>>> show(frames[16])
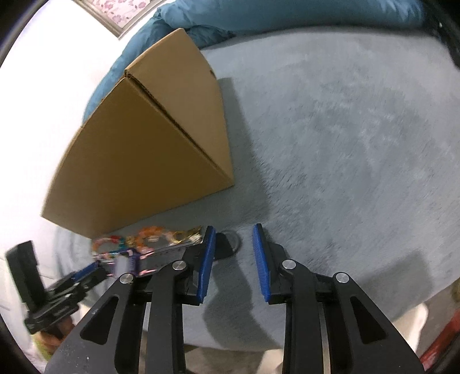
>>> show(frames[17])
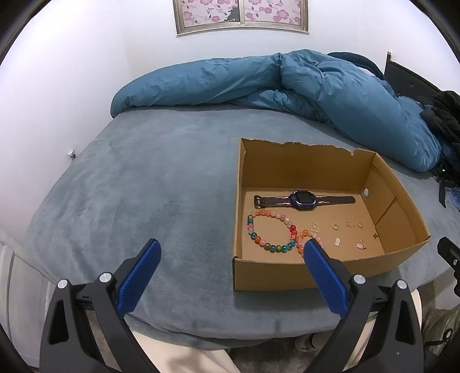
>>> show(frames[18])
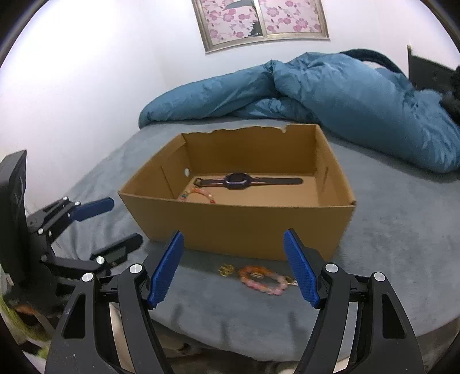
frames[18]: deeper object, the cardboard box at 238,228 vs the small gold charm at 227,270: small gold charm
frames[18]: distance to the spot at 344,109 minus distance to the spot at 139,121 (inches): -25.2
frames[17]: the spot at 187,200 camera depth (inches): 13.4
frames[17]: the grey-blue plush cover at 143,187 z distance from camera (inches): 14.4
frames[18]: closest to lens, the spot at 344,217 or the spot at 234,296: spot at 344,217
